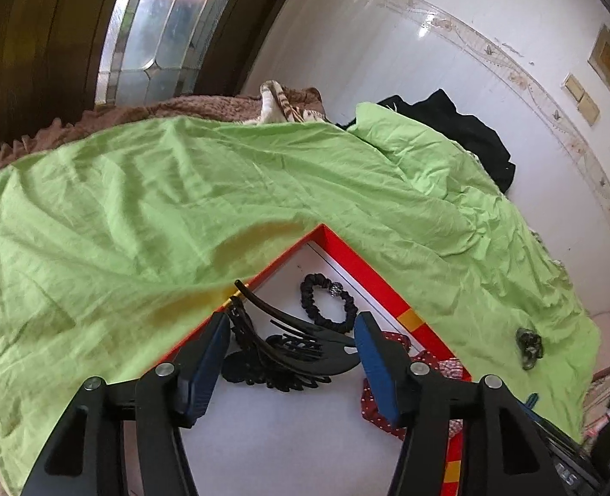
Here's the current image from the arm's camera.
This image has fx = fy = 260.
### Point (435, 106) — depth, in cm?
About 57.1 cm from the camera.

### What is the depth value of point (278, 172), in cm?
35.7 cm.

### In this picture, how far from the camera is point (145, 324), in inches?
Maybe 5.3 in.

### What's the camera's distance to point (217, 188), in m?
Roughly 0.248 m.

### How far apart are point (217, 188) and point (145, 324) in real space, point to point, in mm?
Looks like 156 mm.

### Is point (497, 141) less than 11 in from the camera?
no

